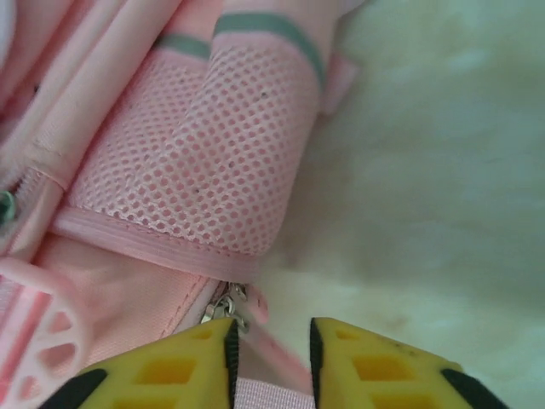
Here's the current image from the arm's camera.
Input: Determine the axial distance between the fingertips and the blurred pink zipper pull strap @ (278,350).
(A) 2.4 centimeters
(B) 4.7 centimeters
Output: (B)
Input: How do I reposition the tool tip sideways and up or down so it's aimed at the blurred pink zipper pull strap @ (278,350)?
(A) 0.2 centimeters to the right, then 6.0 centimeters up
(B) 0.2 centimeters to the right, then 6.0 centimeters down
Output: (B)
